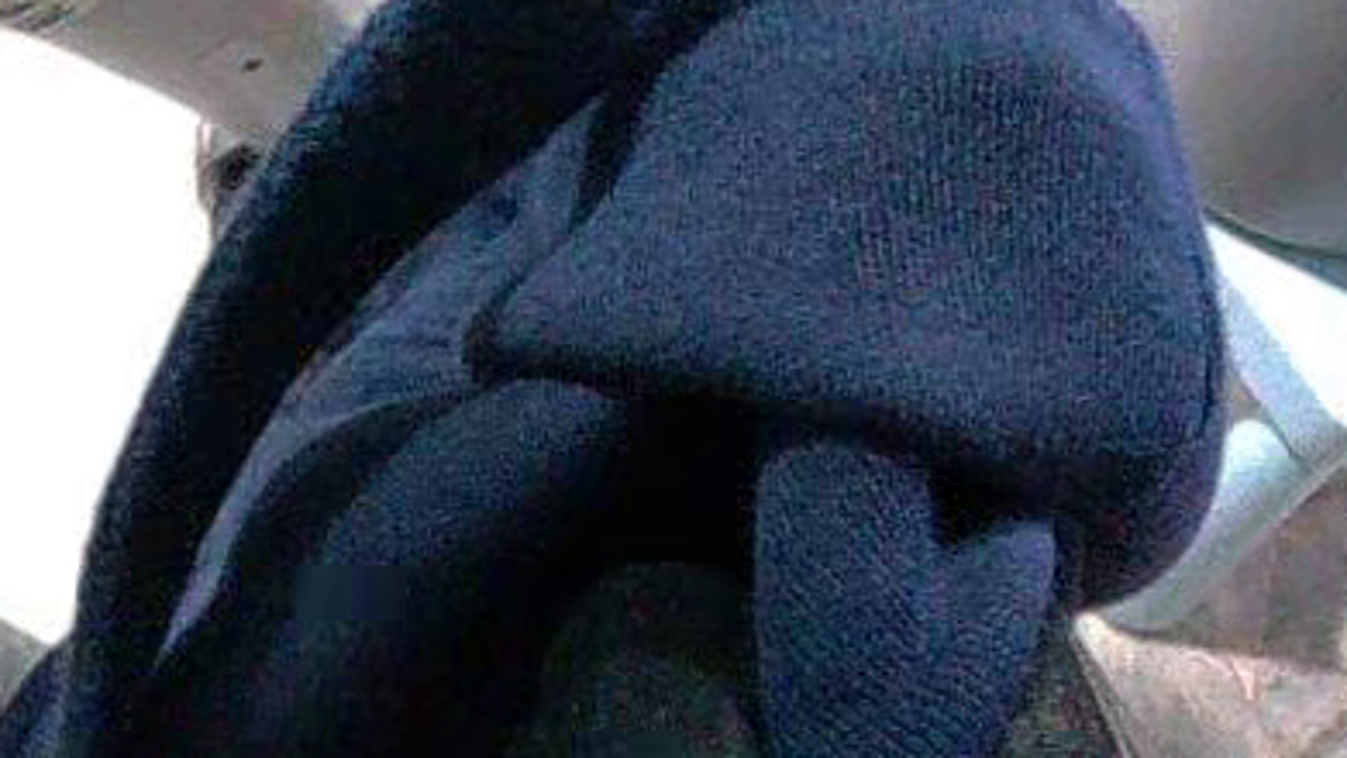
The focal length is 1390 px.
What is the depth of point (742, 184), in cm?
7.3
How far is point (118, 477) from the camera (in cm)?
8.9
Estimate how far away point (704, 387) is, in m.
0.07
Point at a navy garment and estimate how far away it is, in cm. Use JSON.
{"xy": [807, 291], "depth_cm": 7.0}
